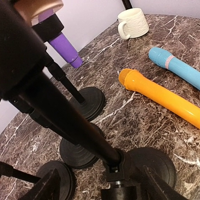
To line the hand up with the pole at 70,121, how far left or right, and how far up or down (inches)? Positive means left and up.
0.5, 2.2
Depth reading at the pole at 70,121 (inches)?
2.2
